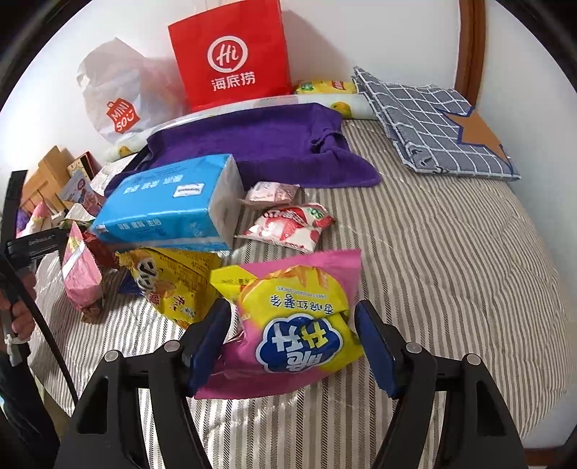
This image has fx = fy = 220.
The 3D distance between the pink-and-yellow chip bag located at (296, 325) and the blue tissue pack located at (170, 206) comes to 13.6 cm.
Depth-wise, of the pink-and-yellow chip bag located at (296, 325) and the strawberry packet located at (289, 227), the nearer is the pink-and-yellow chip bag.
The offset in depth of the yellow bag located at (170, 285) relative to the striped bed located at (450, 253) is -3.9 cm.
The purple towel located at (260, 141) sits 31.9 cm from the camera.
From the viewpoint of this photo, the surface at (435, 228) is 19.1 cm away.
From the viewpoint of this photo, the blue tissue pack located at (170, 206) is 15.7 cm away.
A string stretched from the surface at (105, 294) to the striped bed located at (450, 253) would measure 35.8 cm.
